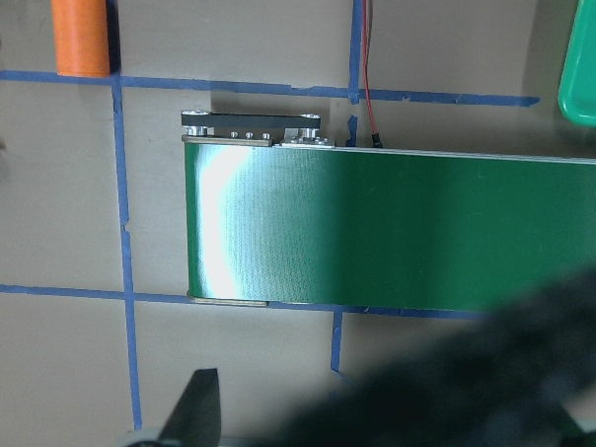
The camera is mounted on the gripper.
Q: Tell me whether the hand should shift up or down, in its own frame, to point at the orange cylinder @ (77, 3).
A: up
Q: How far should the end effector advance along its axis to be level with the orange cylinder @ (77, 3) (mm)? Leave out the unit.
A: 273
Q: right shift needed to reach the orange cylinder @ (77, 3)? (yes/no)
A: No.
